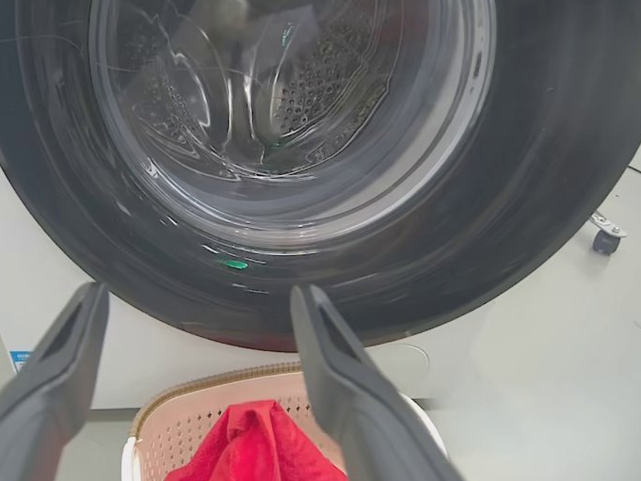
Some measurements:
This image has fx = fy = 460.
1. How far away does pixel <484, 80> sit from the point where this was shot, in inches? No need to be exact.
16 inches
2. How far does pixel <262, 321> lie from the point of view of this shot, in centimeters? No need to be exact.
43 centimeters
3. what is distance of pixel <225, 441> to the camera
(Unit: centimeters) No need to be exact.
42 centimeters
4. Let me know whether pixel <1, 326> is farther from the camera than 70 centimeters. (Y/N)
N
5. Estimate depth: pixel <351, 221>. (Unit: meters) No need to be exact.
0.46 meters
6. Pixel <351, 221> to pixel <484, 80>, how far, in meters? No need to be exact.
0.16 meters
